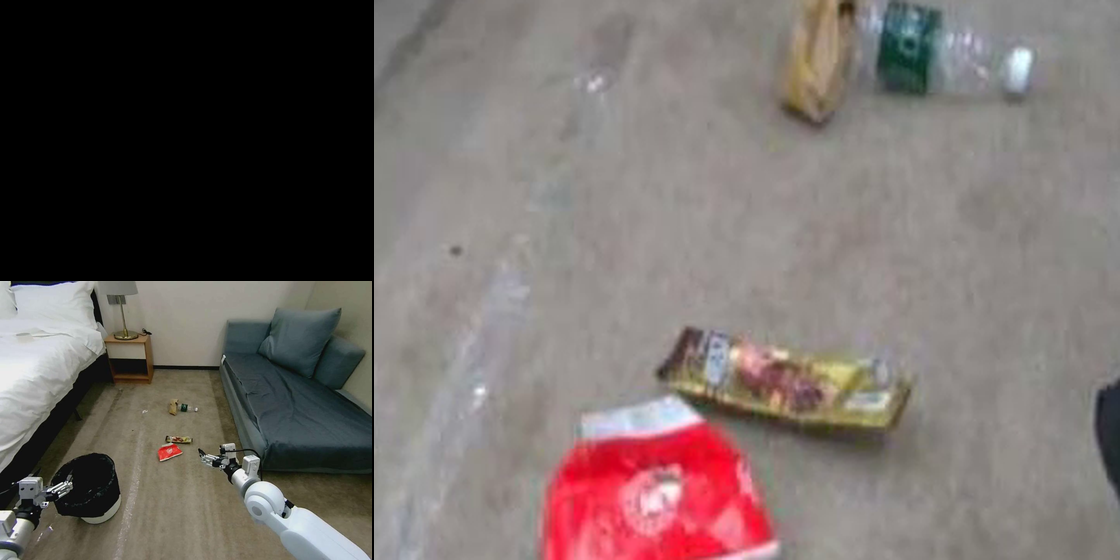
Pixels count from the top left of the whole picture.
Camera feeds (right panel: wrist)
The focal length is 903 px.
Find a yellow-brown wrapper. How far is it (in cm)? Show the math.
Location: (784, 379)
Edges: (663, 362), (903, 408)
Size in the image = √((903 − 663)² + (408 − 362)²) = 244 px
Real size ≈ 19.8 cm
Depth = focal length × real size / size in the image = 903 × 19.8 / 244 = 73.3 cm
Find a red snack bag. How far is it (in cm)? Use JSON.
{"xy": [653, 506], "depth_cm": 63.1}
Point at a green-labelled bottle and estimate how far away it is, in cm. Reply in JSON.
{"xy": [940, 53], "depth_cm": 90.3}
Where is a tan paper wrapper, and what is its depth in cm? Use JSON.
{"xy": [822, 37], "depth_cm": 94.2}
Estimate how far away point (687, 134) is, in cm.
96.7
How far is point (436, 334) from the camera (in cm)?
83.9
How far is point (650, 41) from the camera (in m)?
1.097
